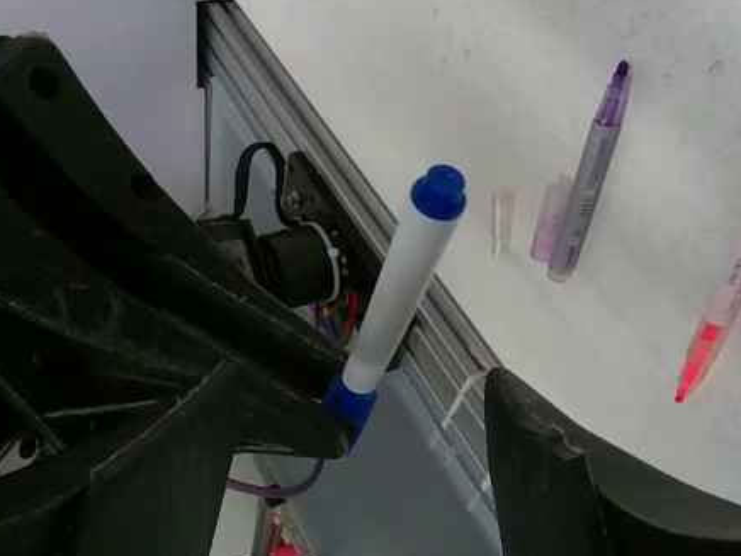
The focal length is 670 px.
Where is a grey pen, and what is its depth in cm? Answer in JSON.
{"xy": [599, 148], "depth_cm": 28.0}
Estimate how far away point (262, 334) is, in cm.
17.7
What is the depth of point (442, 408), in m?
0.47
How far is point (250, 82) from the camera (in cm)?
62.1
